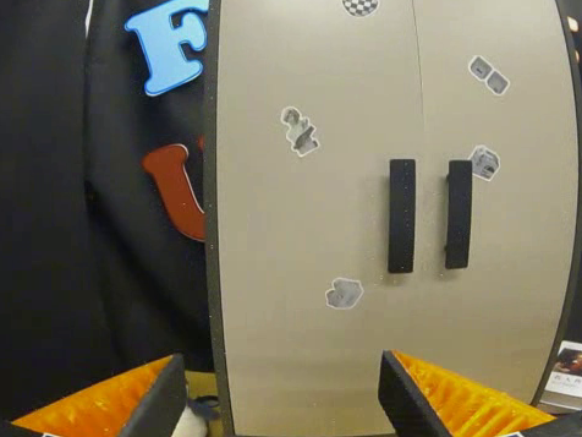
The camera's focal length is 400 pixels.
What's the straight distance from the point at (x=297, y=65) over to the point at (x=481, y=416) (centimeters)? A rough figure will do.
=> 43 centimeters
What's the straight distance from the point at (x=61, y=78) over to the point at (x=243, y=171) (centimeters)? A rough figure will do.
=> 76 centimeters
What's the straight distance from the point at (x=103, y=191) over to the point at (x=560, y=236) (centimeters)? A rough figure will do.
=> 110 centimeters
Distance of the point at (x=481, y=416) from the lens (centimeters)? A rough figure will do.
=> 9 centimeters
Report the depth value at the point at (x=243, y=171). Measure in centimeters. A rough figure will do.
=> 45 centimeters
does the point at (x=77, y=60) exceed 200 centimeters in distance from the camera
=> nope
